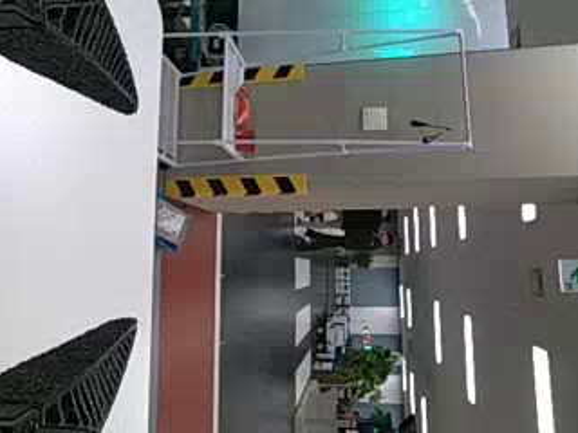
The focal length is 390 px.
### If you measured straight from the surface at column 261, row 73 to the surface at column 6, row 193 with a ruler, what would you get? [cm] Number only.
205

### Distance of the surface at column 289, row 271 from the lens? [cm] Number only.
612

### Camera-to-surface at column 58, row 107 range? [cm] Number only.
35

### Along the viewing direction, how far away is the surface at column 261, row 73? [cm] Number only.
218

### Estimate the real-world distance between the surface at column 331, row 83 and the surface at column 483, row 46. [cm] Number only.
84

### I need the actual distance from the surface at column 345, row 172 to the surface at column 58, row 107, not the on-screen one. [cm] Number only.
174

